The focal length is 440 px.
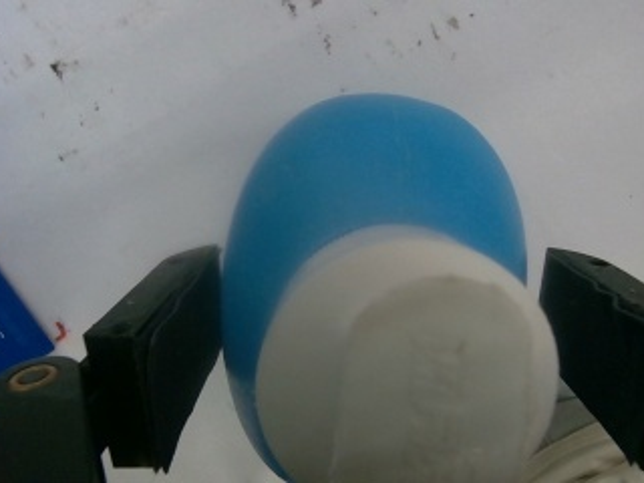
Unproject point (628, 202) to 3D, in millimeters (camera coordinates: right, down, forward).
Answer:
(166, -21, 229)

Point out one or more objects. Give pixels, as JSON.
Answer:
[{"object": "bottle", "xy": [373, 230]}]

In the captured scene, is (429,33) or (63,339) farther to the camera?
(63,339)

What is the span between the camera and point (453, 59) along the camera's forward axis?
0.706 feet

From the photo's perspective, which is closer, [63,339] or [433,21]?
[433,21]

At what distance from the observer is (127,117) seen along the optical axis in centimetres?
21.8

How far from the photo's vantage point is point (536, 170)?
0.739ft

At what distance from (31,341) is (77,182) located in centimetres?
8.5

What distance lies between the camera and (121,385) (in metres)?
0.066

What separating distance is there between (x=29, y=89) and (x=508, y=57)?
23.7cm

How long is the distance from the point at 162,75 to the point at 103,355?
7.28 inches

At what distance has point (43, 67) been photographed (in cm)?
21.3

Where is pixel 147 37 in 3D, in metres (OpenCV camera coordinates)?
(-0.084, -0.099, 0.212)

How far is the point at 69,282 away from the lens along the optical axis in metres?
0.232

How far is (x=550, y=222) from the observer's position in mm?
230

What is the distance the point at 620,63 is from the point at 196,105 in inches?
8.52

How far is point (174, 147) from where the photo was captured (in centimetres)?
22.1
